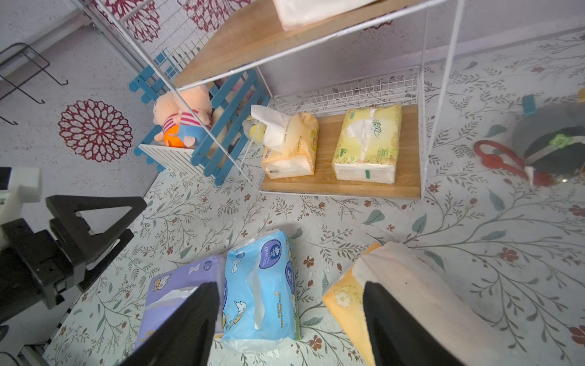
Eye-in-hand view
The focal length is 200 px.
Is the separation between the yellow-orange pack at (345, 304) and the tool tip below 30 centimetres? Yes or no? yes
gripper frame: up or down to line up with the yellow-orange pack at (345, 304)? down
